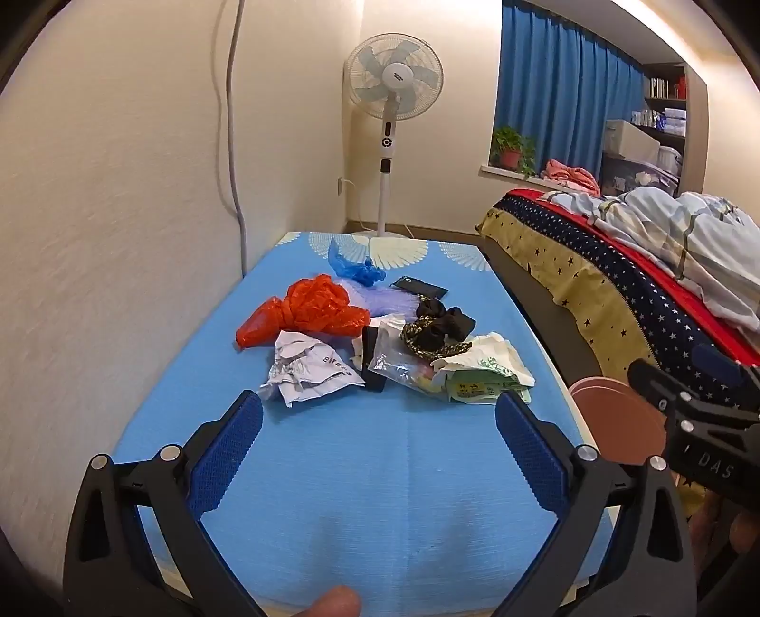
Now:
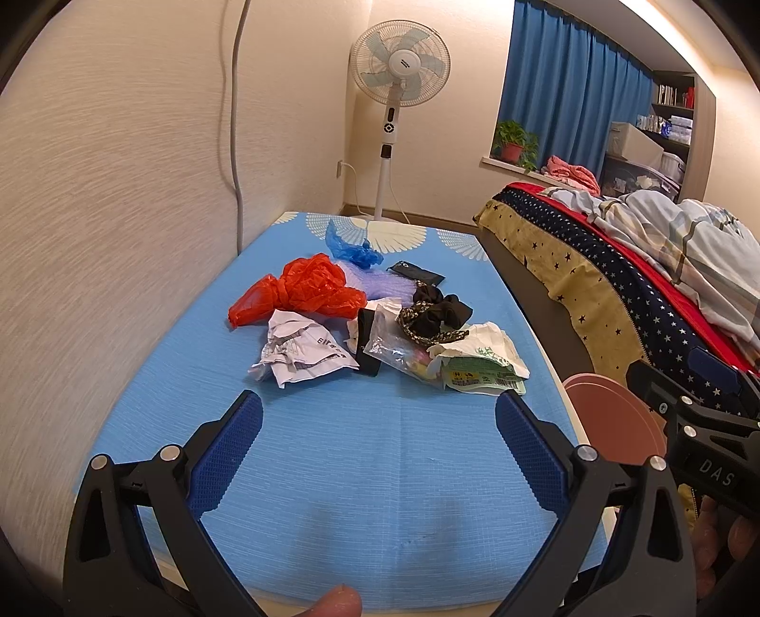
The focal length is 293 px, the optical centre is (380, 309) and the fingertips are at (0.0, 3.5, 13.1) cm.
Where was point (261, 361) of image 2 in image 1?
[269, 381]
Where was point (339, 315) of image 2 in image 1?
[344, 334]
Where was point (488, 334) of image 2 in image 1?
[491, 345]
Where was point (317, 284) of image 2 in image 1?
[320, 305]
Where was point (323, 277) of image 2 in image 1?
[326, 298]
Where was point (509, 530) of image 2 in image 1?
[519, 537]
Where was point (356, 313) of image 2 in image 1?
[361, 331]
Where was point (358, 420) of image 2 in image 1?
[365, 435]
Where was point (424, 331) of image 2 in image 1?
[428, 345]
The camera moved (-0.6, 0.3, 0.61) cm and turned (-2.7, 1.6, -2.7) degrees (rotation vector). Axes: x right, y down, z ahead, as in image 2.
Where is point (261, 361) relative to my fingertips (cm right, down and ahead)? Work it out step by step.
Same point in image 1: (269, 381)
Lens distortion: small
Corrected for the turn = (269, 381) rotated by (2.7, -1.6, 2.7) degrees = (258, 362)
Shift in x = 258 − 261 = -3 px, too small to triangulate
Estimated depth ≈ 24.0 cm
Right of the camera ≈ -10.4 cm
Down from the camera ≈ 4.5 cm
Offset = (right, down, depth) − fingertips = (-10.4, 4.5, 24.0) − (0.0, 3.5, 13.1) = (-10.4, 1.0, 10.9) cm
Between the fingers? no
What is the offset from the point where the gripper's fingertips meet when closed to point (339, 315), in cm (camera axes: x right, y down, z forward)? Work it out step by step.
Same point in image 1: (344, 334)
Lens distortion: small
Corrected for the turn = (344, 334) rotated by (2.7, -1.6, 2.7) degrees = (335, 318)
Shift in x = 335 − 339 = -4 px, too small to triangulate
Estimated depth ≈ 32.7 cm
Right of the camera = (x − centre x) × depth ÷ focal length = (339 − 380) × 32.7 ÷ 293 = -4.6 cm
Down from the camera = (y − centre y) × depth ÷ focal length = (315 − 309) × 32.7 ÷ 293 = 0.7 cm
Offset = (right, down, depth) − fingertips = (-4.6, 0.7, 32.7) − (0.0, 3.5, 13.1) = (-4.6, -2.8, 19.6) cm
Between the fingers? no
